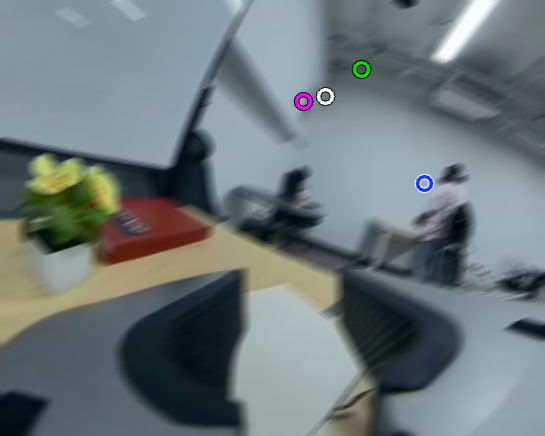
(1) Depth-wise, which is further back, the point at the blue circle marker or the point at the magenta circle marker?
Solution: the point at the blue circle marker
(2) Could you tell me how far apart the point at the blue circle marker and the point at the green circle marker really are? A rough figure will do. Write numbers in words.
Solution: two hundred twenty-seven centimetres
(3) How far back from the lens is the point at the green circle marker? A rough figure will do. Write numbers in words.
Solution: two hundred seventy-seven centimetres
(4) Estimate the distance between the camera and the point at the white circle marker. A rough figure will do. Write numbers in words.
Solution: three hundred four centimetres
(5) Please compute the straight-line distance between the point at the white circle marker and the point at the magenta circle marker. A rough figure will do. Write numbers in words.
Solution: one hundred twenty-three centimetres
